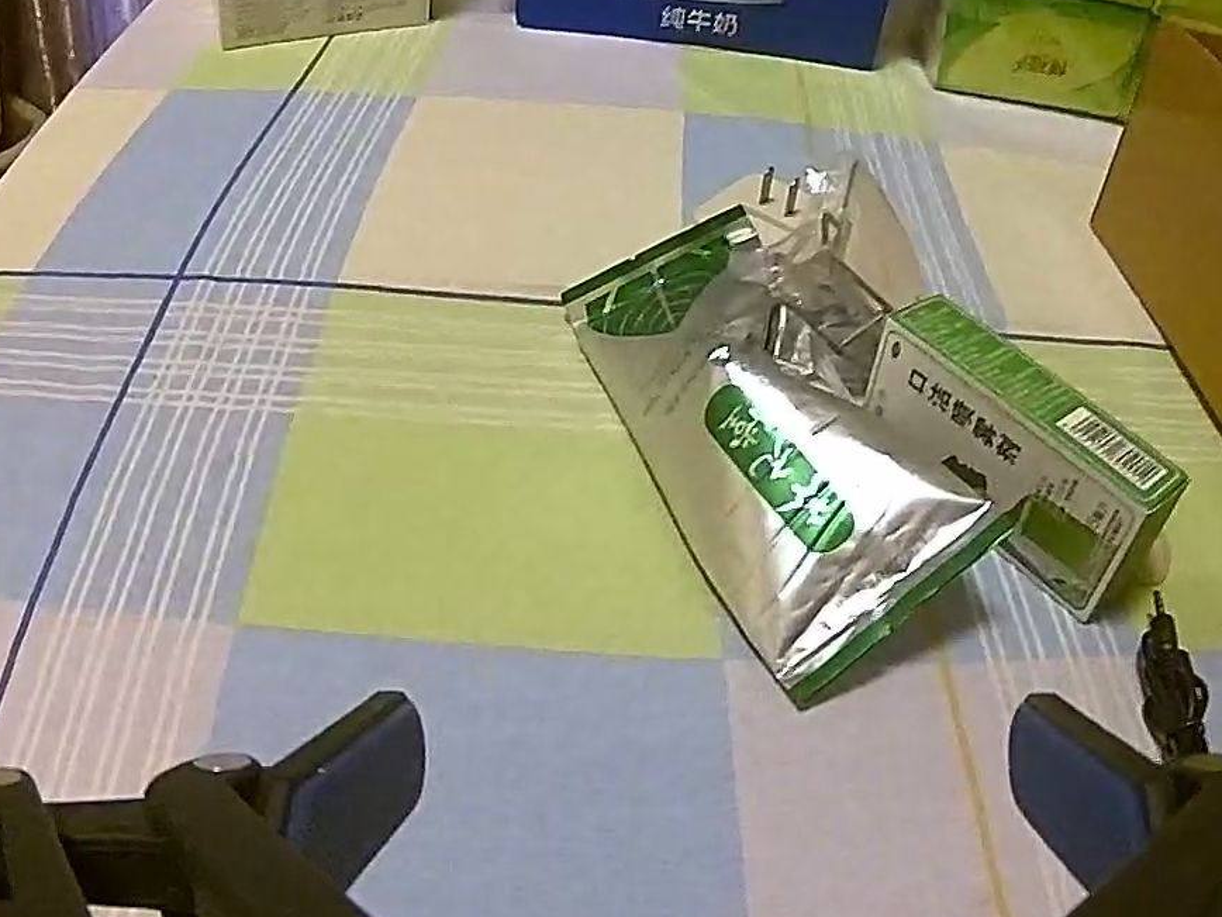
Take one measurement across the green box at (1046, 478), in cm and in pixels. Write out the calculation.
Actual span ≈ 11.3 cm
Opposite edges: (879, 352), (1144, 553)
Span in pixels = √((1144 - 879)² + (553 - 352)²) = 333 px
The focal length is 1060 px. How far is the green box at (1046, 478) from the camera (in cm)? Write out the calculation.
Distance = focal length × actual span / span in pixels = 1060 × 11.3 / 333 = 36.0 cm
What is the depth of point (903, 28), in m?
0.642
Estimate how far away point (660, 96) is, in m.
0.536
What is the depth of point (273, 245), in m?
0.404
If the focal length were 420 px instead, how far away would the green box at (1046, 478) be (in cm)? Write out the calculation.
Distance = focal length × actual span / span in pixels = 420 × 11.3 / 333 = 14.3 cm
